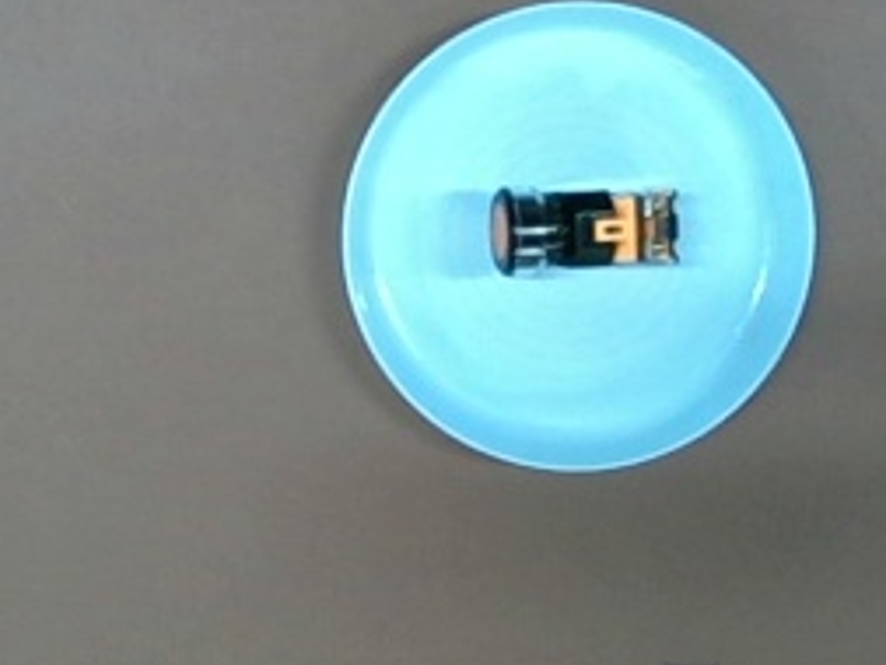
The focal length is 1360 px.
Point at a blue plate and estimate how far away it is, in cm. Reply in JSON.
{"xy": [607, 369], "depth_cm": 54.9}
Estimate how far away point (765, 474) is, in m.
0.56
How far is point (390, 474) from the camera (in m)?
0.56
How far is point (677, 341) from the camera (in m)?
0.55
